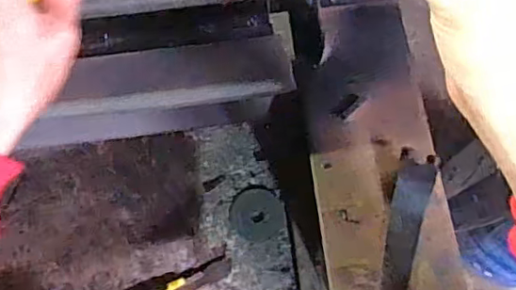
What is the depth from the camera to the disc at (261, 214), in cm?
64.8
